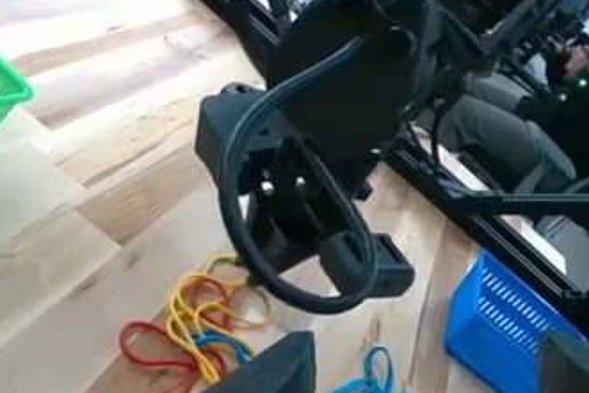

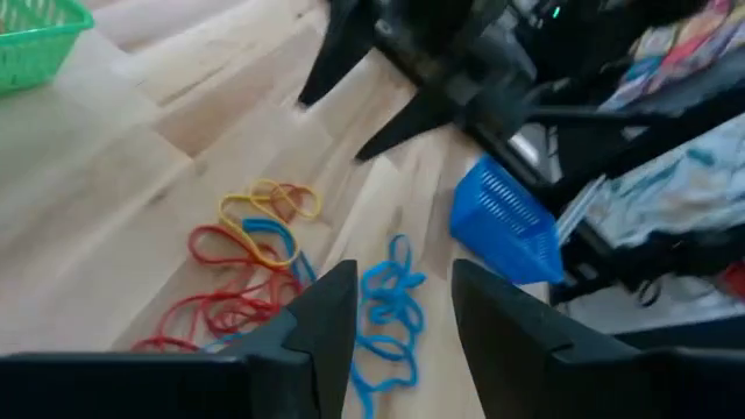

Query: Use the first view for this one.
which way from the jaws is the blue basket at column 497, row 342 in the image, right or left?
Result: right
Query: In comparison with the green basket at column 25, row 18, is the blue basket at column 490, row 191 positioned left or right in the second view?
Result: right
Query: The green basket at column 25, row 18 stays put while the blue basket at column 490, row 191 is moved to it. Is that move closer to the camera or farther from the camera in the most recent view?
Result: closer
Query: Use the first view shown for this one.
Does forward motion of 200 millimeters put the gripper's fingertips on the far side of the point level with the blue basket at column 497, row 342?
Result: Nope
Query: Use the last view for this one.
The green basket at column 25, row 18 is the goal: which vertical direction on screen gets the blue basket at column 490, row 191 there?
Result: up
